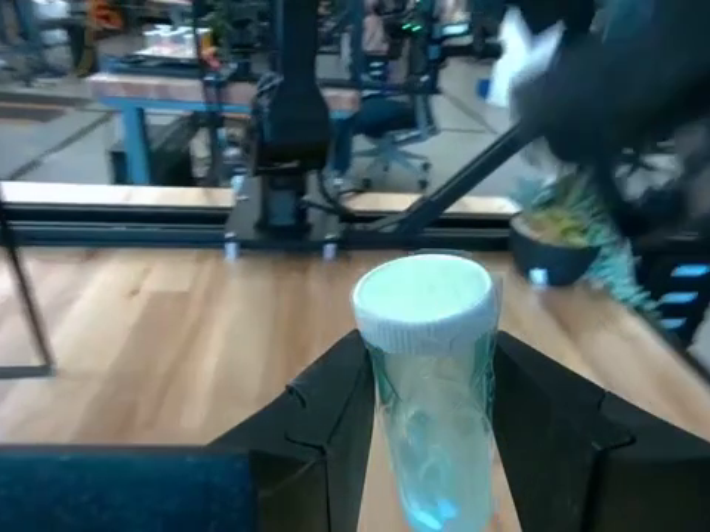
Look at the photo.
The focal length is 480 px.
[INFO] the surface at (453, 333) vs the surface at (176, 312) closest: the surface at (453, 333)
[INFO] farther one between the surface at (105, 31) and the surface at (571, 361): the surface at (105, 31)
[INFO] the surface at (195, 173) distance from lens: 2324 mm
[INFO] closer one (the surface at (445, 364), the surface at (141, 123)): the surface at (445, 364)
